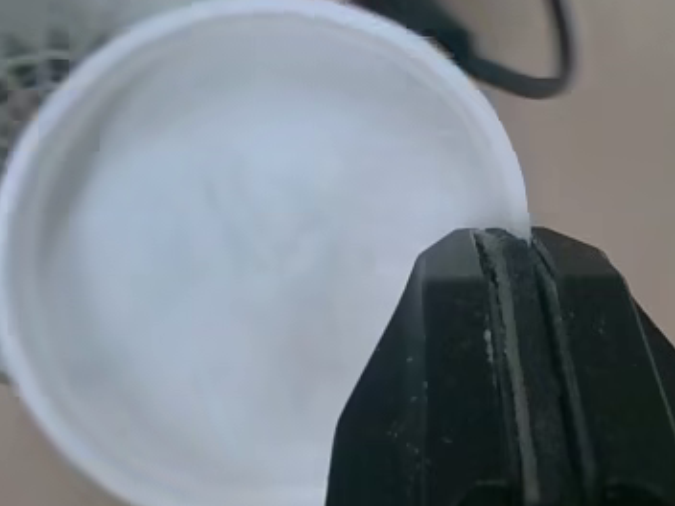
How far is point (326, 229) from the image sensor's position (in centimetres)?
11.2

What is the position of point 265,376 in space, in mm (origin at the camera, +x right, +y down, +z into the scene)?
(-10, 18, 113)

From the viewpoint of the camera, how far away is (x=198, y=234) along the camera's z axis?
112mm

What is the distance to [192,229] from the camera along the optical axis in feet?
0.366

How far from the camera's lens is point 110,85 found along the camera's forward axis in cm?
9.8

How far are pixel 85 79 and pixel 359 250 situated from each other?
43 millimetres

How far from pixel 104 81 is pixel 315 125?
1.10 inches

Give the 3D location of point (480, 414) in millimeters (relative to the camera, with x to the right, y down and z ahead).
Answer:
(12, 13, 62)

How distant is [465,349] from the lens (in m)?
0.067

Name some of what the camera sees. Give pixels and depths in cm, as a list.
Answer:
- lid (248, 261): 11.3 cm

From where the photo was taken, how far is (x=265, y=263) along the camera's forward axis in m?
0.113

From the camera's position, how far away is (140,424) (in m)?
0.108

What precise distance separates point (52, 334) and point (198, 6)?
0.046 metres

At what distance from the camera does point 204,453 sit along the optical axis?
0.358ft

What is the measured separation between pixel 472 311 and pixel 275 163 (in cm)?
4.8

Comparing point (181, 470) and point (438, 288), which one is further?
point (181, 470)

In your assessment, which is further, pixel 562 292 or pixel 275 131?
pixel 275 131
